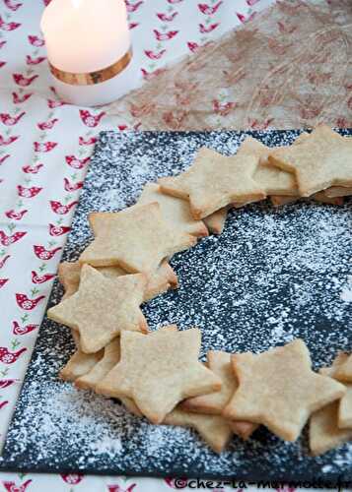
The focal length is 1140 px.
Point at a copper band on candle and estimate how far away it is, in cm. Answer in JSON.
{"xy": [93, 75], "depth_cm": 83.6}
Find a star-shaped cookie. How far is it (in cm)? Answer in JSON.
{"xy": [159, 371], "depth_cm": 65.5}
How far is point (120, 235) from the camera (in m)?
0.719
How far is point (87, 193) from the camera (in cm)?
78.1
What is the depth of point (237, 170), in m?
0.744
